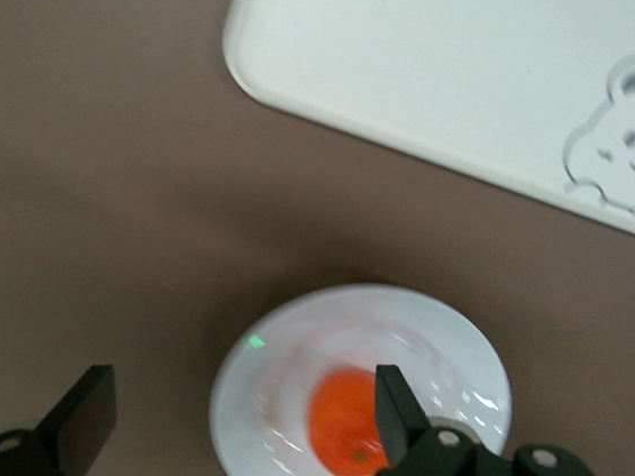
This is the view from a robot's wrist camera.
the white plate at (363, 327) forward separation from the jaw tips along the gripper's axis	152 mm
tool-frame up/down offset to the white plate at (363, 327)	down 38 mm
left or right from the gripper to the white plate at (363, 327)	right
